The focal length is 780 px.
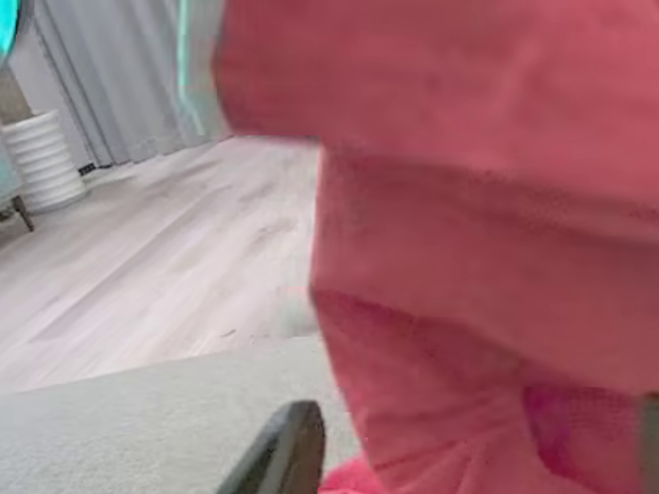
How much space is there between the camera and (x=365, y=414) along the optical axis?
0.158 metres

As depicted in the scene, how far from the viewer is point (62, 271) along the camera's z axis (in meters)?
2.467

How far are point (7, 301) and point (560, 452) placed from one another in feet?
7.769

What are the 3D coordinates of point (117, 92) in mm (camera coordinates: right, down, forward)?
(-983, -715, 4069)

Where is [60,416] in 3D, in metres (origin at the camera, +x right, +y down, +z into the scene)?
(-0.159, 0.103, 0.490)

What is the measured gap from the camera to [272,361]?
1.508 ft

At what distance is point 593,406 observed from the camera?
6.17 inches

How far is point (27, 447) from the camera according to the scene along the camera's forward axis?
0.451 metres

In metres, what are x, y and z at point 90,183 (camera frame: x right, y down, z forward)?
(-1.067, -0.271, 3.867)

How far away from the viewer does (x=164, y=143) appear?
161.48 inches

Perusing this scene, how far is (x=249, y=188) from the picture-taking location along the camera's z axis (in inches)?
111.67

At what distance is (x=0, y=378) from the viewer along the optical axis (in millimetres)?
1768

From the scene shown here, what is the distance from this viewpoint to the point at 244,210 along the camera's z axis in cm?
254.3
